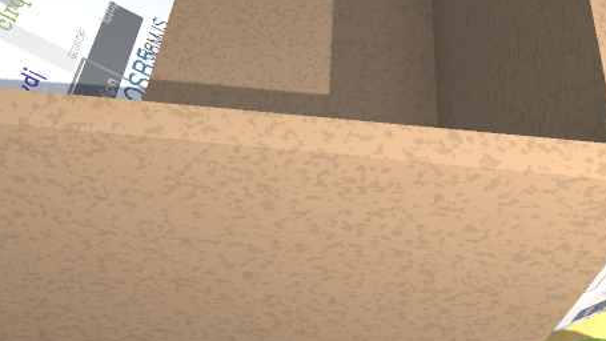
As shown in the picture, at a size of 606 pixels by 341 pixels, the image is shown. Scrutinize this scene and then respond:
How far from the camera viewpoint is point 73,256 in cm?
32.6

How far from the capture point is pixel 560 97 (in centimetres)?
33.4

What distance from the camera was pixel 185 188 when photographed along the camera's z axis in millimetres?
284

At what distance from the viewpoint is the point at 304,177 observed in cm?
27.6

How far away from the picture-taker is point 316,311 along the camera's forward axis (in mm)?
353

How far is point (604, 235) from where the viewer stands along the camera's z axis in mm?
295
